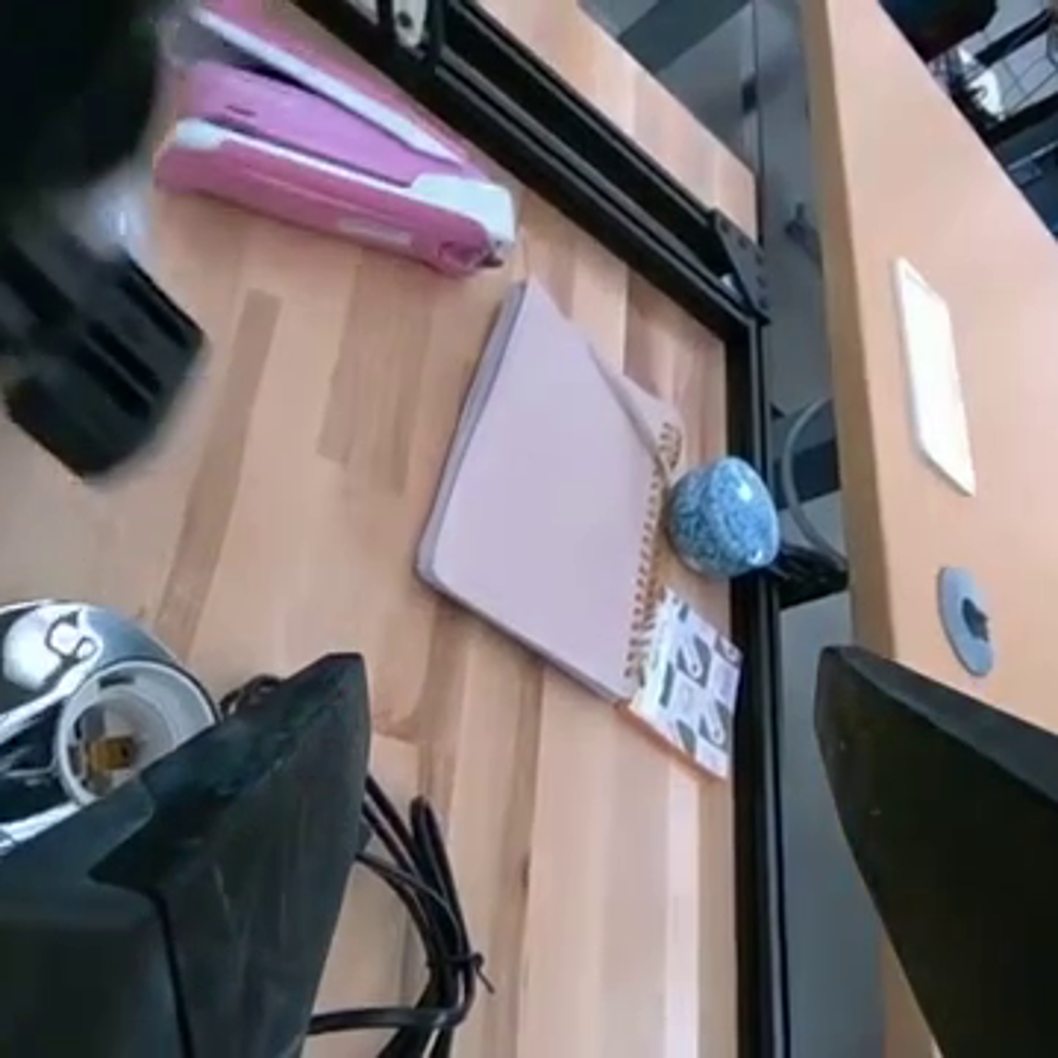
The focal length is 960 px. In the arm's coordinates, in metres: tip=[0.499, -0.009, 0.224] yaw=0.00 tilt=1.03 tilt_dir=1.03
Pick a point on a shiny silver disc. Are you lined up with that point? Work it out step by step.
Shiny silver disc: pixel (7, 762)
Where the gripper would land if lowered vertically: (4, 874)
Error right in the image ~ -0.008 m
Error up in the image ~ 0.028 m
Image right, in the arm's axes = (cos(yaw), sin(yaw)) = (cos(0.00), sin(0.00)) = (1.000, 0.000)
Image up, in the arm's axes = (-sin(yaw), cos(yaw)) = (0.000, 1.000)
Move = error right * image right + error up * image up = -0.008 * (1.000, 0.000) + 0.028 * (0.000, 1.000) = (-0.008, 0.028) m
Target = tip + move = (0.499, -0.009) + (-0.008, 0.028) = (0.491, 0.019) m
Distance to move = sqrt((-0.008)**2 + 0.028**2) = 0.029 m
Lined up (within 0.02 m)? 0.029 >= 0.02, so no
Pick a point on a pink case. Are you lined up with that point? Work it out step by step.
Pink case: pixel (330, 171)
Where the gripper would land if lowered vertically: (4, 874)
Error right in the image ~ 0.049 m
Error up in the image ~ 0.268 m
Image right, in the arm's axes = (cos(yaw), sin(yaw)) = (cos(0.00), sin(0.00)) = (1.000, 0.000)
Image up, in the arm's axes = (-sin(yaw), cos(yaw)) = (0.000, 1.000)
Move = error right * image right + error up * image up = 0.049 * (1.000, 0.000) + 0.268 * (0.000, 1.000) = (0.049, 0.268) m
Target = tip + move = (0.499, -0.009) + (0.049, 0.268) = (0.548, 0.259) m
Distance to move = sqrt(0.049**2 + 0.268**2) = 0.272 m
Lined up (within 0.02 m)? 0.272 >= 0.02, so no
